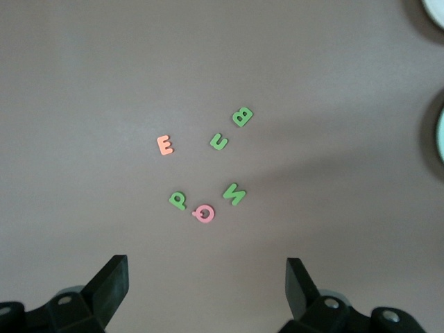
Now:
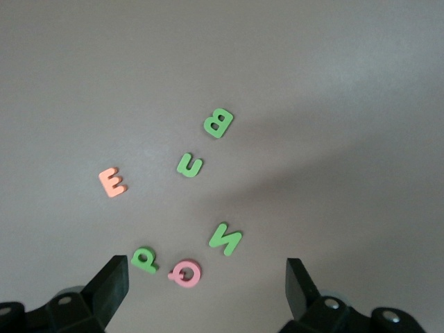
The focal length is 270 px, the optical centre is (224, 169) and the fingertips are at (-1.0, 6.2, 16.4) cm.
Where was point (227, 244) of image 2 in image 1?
[234, 197]
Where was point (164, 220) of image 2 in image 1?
[195, 176]
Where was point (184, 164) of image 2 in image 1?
[215, 140]
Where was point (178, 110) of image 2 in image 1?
[216, 104]
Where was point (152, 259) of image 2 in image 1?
[183, 200]
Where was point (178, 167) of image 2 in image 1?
[211, 142]
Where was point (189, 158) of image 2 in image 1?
[219, 137]
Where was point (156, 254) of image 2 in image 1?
[186, 198]
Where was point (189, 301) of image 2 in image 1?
[203, 232]
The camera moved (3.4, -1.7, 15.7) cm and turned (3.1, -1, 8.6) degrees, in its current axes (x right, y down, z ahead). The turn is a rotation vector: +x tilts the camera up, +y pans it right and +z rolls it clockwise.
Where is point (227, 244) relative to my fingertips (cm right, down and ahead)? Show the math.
In image 1: (234, 197)
Lens distortion: small
Without the rotation = (234, 197) rotated by (-3.1, 1, -8.6) degrees = (244, 210)
Parallax in y = 210 - 244 = -34 px
Pixels from centre = 210 - 169 = 41 px
Depth = (focal length · move down - pixels from centre · move ahead) / parallax = (270 · (-1.7) - 41 · 15.7) / (-34) = (-459 - 643.7) / (-34) = -1102.7 / (-34) = 32.4 cm
Right of the camera = (x - centre x) · depth / focal length = (227 - 224) · 32.4 / 270 = 0.4 cm
Down from the camera = (y - centre y) · depth / focal length = (244 - 169) · 32.4 / 270 = 9.0 cm
Offset = (right, down, depth) - fingertips = (0.4, 9.0, 32.4) - (-1.0, 6.2, 16.4) = (1.4, 2.8, 16.0) cm
If I closed now, would that point be between the fingertips? no
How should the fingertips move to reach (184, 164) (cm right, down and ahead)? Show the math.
In image 1: (215, 140)
Lens distortion: small
Without the rotation = (215, 140) rotated by (-3.1, 1, -8.6) degrees = (217, 156)
Parallax in x = 217 - 184 = 33 px
Pixels from centre = 217 - 224 = -7 px
Depth = (focal length · move right - pixels from centre · move ahead) / parallax = (270 · 3.4 - (-7) · 15.7) / 33 = (918 - (-109.9)) / 33 = 1027.9 / 33 = 31.1 cm
Right of the camera = (x - centre x) · depth / focal length = (184 - 224) · 31.1 / 270 = -4.6 cm
Down from the camera = (y - centre y) · depth / focal length = (164 - 169) · 31.1 / 270 = -0.6 cm
Offset = (right, down, depth) - fingertips = (-4.6, -0.6, 31.1) - (-1.0, 6.2, 16.4) = (-3.6, -6.8, 14.7) cm
If I closed now, would that point be between the fingertips? no
